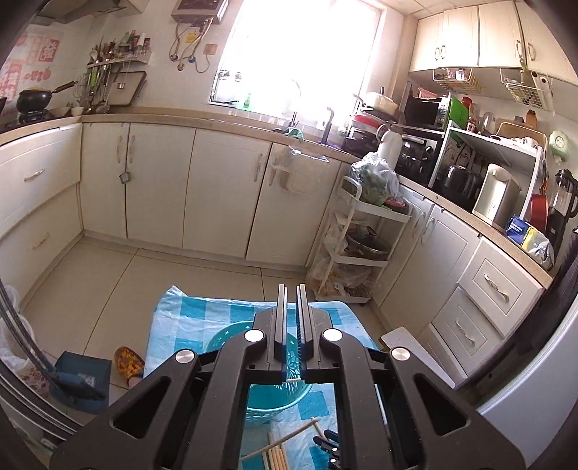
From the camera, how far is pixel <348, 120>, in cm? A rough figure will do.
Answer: About 153cm
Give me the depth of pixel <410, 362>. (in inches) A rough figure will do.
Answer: About 2in
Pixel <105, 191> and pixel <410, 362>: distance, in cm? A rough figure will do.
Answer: About 138cm
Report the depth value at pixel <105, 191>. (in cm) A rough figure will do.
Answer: About 91cm
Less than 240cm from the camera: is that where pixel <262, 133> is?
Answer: Yes
